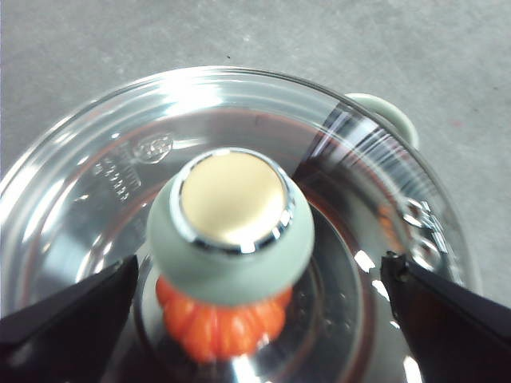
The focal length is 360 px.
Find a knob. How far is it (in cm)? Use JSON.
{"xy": [231, 216], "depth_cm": 13.7}
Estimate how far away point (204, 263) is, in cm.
14.1
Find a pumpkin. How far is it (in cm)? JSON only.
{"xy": [220, 328], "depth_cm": 20.6}
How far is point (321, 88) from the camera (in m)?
0.25
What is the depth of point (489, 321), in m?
0.08
